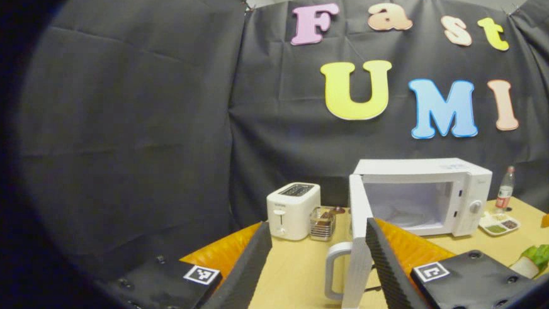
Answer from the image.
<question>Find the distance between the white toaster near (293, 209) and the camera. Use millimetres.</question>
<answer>610</answer>
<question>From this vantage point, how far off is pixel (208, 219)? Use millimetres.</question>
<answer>906</answer>
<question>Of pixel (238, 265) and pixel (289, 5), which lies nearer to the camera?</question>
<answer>pixel (238, 265)</answer>
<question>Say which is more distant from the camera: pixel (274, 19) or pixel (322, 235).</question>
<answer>pixel (274, 19)</answer>
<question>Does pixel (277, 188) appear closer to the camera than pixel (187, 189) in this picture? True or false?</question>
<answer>False.</answer>
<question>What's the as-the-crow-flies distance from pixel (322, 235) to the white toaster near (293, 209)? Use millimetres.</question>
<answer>148</answer>
